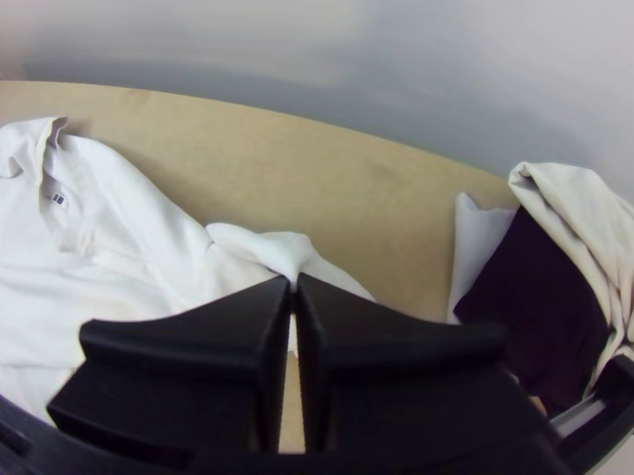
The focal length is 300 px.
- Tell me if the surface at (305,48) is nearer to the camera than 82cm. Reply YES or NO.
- YES
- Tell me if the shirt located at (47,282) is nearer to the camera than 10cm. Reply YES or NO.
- NO
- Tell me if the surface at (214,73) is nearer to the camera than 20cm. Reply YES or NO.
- NO
